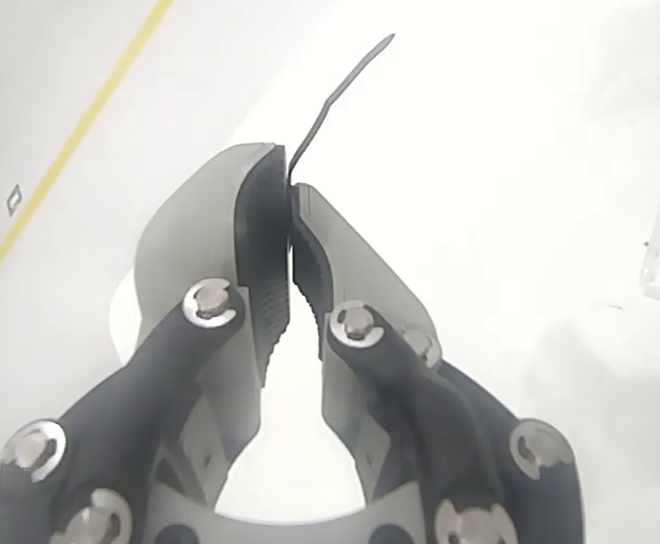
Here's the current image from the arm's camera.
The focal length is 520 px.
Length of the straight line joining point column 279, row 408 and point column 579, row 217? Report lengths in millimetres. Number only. 306
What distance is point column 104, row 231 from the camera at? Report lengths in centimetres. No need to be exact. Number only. 190
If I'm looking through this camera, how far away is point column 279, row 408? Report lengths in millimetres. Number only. 498
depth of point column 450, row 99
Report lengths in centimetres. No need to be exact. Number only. 44
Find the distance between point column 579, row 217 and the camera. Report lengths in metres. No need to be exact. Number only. 0.38
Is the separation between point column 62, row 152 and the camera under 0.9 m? Nope
